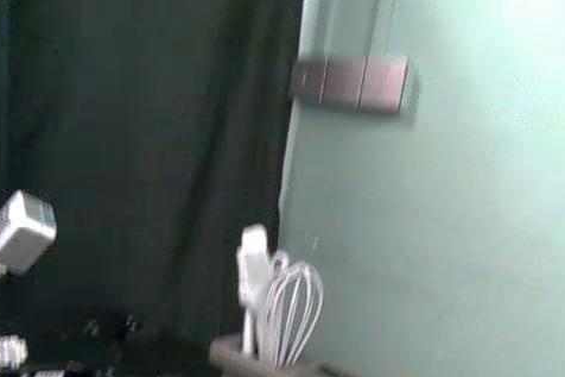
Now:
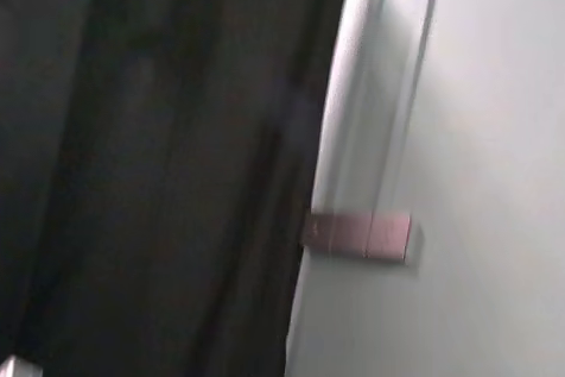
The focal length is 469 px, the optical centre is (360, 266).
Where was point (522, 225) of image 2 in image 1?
[525, 71]
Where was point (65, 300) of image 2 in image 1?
[49, 154]
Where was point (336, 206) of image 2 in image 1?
[326, 53]
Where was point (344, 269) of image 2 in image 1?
[336, 122]
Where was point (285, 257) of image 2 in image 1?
[274, 110]
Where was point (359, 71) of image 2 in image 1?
out of view
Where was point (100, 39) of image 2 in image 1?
out of view
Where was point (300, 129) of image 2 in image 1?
out of view
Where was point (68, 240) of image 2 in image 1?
[40, 88]
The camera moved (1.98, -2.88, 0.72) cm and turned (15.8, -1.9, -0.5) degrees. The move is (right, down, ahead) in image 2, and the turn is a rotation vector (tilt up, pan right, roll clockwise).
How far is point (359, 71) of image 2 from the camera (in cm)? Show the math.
Same point in image 1: out of view, so can't triangulate
Estimated depth ≈ 109.3 cm
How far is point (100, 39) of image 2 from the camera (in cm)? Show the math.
Same point in image 1: out of view, so can't triangulate
Estimated depth ≈ 74.3 cm
